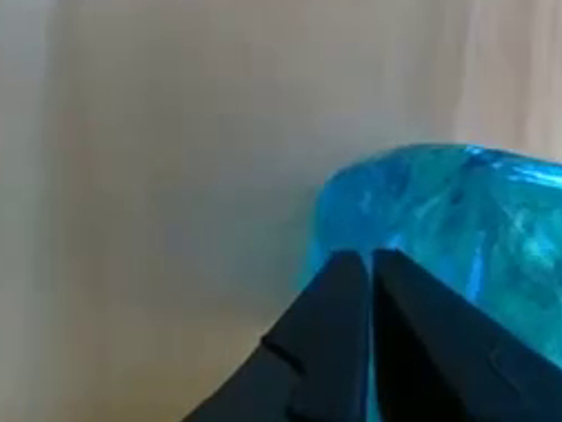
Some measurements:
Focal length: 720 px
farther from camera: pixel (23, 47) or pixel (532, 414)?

Pixel (23, 47)

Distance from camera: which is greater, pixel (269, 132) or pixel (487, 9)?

Pixel (487, 9)

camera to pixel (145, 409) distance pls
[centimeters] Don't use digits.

Nineteen centimetres

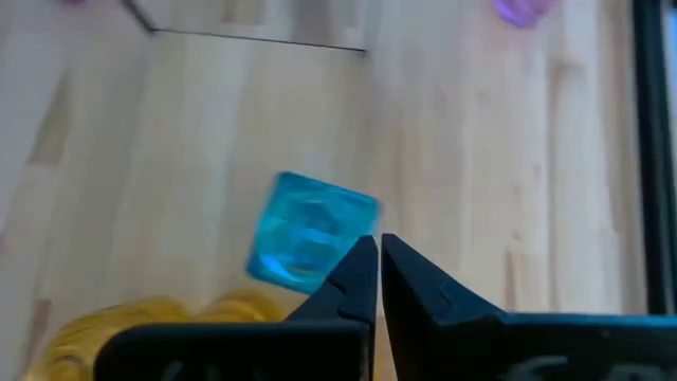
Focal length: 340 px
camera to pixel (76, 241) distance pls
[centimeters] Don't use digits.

Thirty-three centimetres

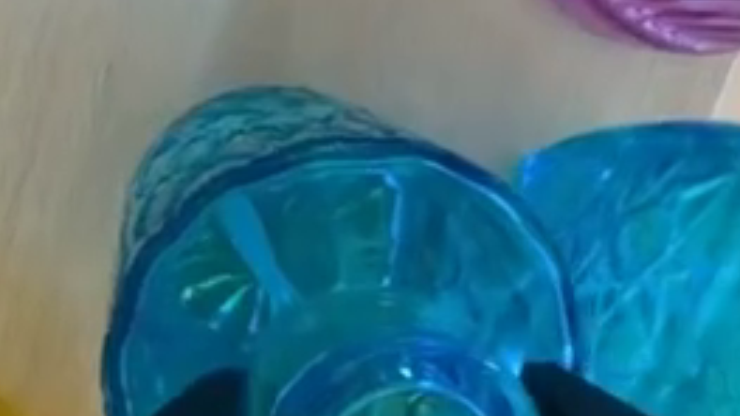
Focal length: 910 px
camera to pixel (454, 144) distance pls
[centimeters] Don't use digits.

Twenty centimetres

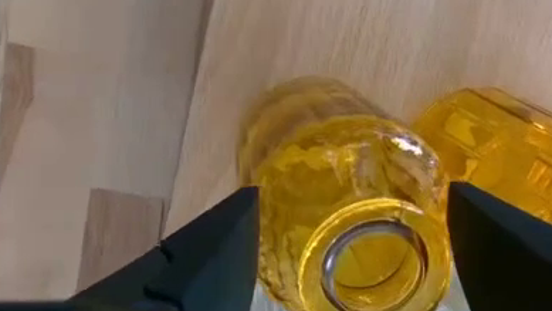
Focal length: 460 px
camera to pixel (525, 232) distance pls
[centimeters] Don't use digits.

Eight centimetres

